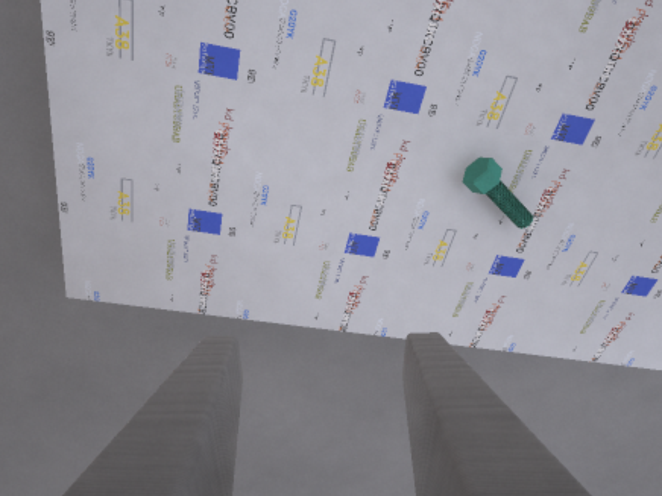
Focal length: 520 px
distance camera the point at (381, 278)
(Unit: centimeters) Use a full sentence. The range from the camera to the point at (381, 278) is 17.6 cm.
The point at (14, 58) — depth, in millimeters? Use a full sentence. The camera is separated from the point at (14, 58) by 156 mm.
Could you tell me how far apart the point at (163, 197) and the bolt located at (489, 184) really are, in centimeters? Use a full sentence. The direct distance between the point at (163, 197) and the bolt located at (489, 184) works out to 9.6 cm.
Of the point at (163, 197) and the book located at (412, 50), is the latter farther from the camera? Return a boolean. false
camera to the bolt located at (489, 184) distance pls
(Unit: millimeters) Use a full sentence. In camera coordinates, the bolt located at (489, 184) has a depth of 146 mm.
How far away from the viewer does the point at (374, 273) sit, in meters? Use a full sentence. The distance between the lens and the point at (374, 273) is 0.175 m.
